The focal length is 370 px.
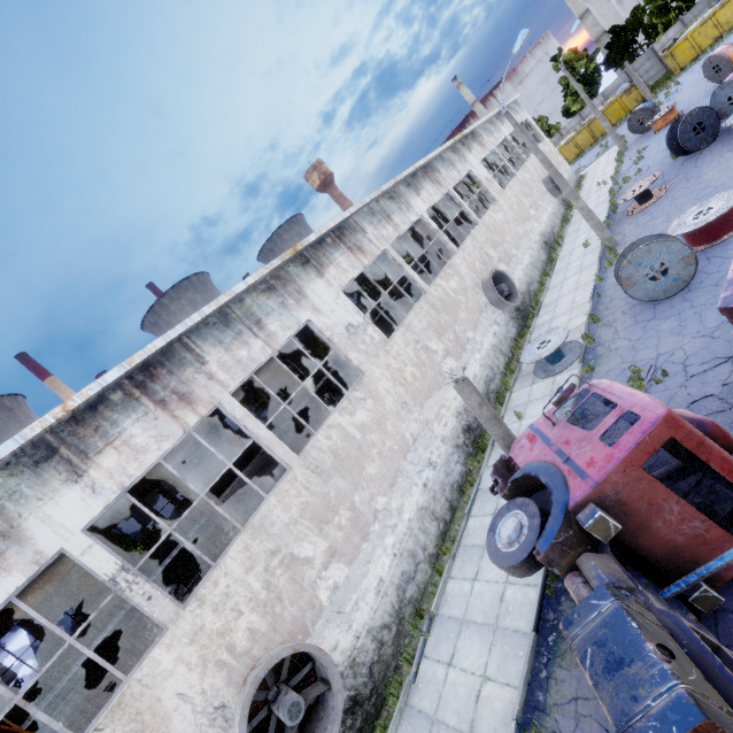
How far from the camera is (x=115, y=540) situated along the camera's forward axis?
27.3 meters

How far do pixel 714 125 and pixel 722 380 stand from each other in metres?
19.1

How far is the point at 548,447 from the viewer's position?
6.69 metres

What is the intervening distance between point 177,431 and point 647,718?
357 inches

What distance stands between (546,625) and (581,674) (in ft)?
3.53

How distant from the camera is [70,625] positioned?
62.9 meters

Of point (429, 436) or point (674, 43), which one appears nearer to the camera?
point (429, 436)

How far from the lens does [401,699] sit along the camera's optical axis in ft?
28.2

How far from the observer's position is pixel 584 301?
54.9 ft

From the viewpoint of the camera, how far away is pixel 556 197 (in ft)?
99.7

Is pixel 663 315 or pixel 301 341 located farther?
pixel 301 341

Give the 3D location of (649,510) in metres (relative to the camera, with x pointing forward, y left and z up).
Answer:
(5.45, -4.20, -2.14)

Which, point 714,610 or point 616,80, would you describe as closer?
point 714,610

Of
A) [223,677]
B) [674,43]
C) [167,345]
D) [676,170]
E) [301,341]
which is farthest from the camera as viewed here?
[674,43]

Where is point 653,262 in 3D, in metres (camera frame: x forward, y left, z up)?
(12.01, -9.37, 3.41)

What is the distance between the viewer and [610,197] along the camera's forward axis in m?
23.6

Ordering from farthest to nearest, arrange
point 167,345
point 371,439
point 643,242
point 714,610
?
1. point 643,242
2. point 371,439
3. point 167,345
4. point 714,610

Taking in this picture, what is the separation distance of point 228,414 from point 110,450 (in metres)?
2.64

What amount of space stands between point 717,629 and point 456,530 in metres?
6.70

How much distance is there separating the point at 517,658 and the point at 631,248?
12.8 metres

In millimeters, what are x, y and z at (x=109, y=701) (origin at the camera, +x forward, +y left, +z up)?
(6691, 4671, -6088)

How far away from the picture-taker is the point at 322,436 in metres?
10.8

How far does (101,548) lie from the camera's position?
7291 mm
